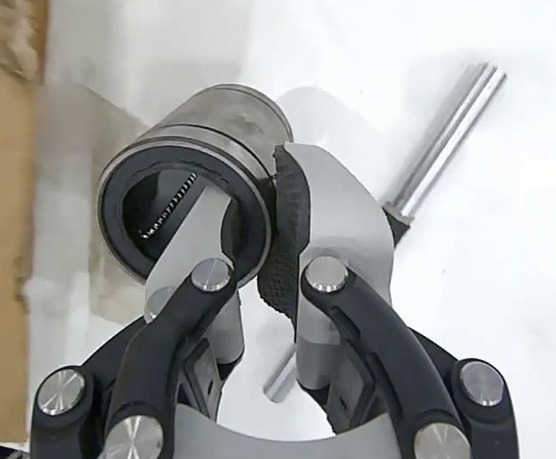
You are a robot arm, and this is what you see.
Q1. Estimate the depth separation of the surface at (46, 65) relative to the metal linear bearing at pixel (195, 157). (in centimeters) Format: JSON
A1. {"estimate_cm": 15.7}

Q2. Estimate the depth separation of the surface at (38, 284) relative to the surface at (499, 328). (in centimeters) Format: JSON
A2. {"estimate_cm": 7.4}

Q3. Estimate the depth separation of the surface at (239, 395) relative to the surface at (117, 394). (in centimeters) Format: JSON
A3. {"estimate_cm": 21.6}

